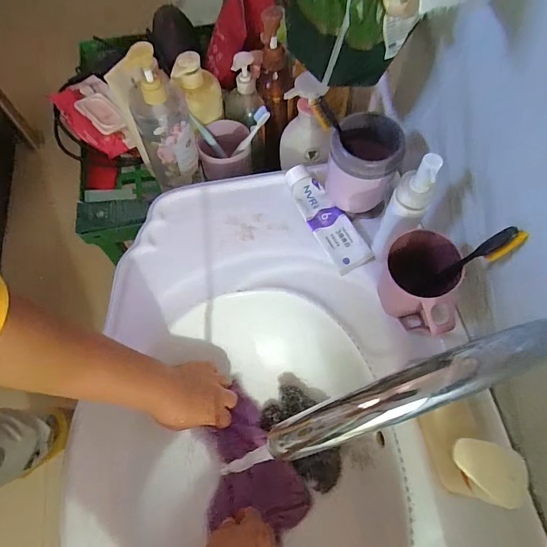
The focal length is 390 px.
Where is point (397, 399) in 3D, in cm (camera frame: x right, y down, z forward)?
(5.7, 5.9, 17.9)

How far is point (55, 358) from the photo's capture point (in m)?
0.346

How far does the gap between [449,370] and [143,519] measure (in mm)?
413

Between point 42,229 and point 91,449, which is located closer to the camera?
point 91,449

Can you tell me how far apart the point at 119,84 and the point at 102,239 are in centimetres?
24.5

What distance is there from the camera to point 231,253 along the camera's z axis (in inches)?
21.09

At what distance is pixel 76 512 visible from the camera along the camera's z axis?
40.9cm

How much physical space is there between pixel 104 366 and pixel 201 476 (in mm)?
219

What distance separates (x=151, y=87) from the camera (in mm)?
512

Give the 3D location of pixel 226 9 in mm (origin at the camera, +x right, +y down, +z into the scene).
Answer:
(-84, -471, 689)

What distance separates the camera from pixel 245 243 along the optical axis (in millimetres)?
540

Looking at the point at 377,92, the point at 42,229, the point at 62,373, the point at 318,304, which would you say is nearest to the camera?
the point at 62,373

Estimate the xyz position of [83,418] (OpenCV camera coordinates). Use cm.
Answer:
(-22.2, 16.9, 45.2)

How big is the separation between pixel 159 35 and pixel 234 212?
562 mm

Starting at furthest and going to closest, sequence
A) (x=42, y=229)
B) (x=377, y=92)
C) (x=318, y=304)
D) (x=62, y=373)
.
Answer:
(x=42, y=229) > (x=377, y=92) > (x=318, y=304) > (x=62, y=373)

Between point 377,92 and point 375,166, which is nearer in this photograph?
point 375,166

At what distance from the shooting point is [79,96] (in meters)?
0.736

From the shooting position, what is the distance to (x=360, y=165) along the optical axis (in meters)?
0.444

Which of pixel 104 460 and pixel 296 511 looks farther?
pixel 296 511

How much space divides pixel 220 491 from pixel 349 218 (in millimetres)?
401

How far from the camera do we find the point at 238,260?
0.531 metres

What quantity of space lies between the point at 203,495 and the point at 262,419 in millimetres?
126

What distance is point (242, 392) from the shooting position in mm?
566
